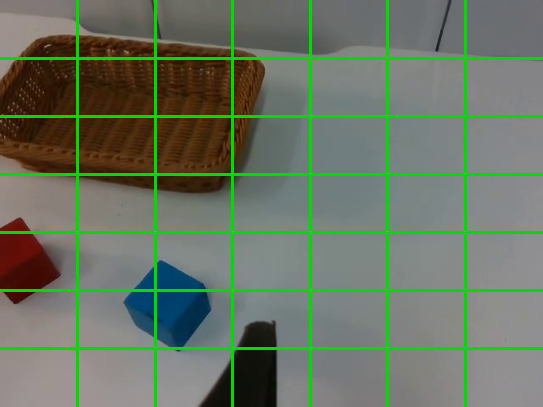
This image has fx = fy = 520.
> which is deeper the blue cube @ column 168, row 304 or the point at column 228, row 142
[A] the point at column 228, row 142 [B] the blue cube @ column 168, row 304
A
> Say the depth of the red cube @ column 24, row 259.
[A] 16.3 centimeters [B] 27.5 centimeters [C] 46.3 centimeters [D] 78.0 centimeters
C
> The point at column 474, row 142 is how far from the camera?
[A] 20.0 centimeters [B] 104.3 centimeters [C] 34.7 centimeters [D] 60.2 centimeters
D
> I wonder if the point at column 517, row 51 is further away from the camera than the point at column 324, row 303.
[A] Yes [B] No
A
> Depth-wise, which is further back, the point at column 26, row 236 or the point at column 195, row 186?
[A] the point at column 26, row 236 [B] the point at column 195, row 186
B
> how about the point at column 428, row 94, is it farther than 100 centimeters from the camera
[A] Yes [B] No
B
